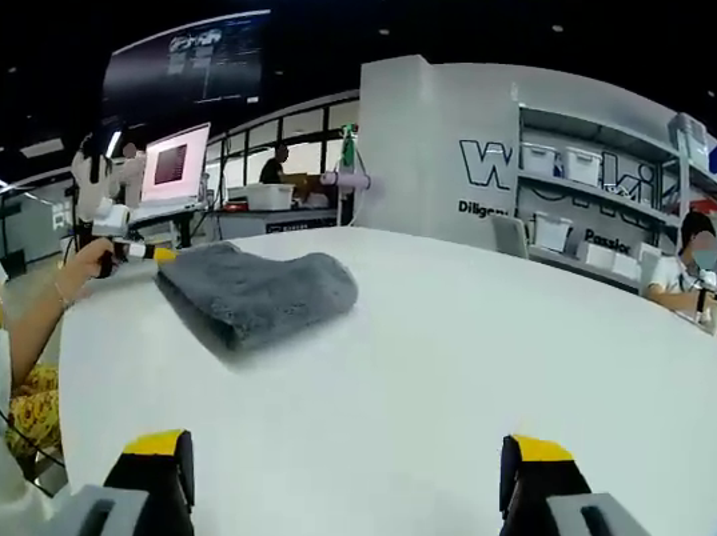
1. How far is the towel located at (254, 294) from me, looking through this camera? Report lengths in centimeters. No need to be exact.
27 centimeters
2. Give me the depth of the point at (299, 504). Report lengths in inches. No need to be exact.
4 inches
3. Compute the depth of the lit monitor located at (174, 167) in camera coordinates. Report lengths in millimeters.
696 millimeters
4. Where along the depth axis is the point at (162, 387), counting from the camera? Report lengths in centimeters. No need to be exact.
18 centimeters
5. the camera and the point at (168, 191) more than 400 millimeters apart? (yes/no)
yes
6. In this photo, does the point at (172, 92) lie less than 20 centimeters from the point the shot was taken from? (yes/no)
no
